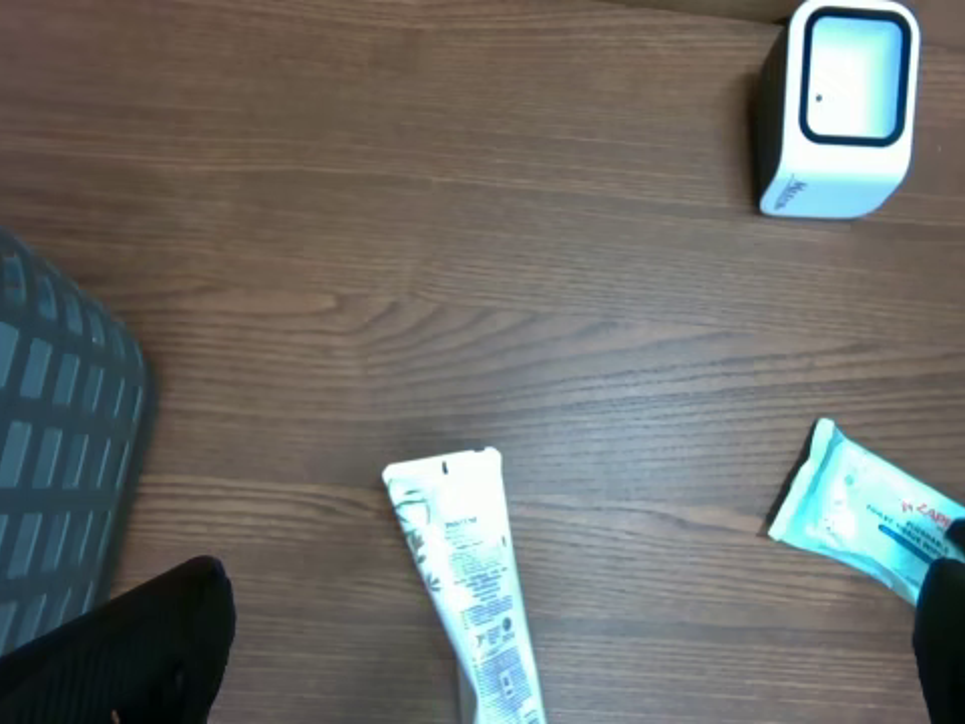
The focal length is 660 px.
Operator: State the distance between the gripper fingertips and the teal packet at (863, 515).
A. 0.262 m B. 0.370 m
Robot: B. 0.370 m
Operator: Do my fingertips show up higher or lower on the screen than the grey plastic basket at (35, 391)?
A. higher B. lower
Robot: B. lower
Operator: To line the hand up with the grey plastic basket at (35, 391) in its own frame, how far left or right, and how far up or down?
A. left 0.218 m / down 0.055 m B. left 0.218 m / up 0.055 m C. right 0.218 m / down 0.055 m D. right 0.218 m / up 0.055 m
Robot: A. left 0.218 m / down 0.055 m
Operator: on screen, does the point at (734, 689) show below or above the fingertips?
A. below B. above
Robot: A. below
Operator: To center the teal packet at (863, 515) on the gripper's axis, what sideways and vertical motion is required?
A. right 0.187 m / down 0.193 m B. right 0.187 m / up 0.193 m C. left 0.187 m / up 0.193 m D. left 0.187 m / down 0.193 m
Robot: A. right 0.187 m / down 0.193 m
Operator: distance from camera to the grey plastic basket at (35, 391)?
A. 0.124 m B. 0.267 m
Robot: B. 0.267 m
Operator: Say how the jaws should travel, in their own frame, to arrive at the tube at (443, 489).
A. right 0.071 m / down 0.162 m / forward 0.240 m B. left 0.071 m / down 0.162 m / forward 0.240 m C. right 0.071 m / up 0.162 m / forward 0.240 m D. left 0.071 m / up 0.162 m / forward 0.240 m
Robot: B. left 0.071 m / down 0.162 m / forward 0.240 m
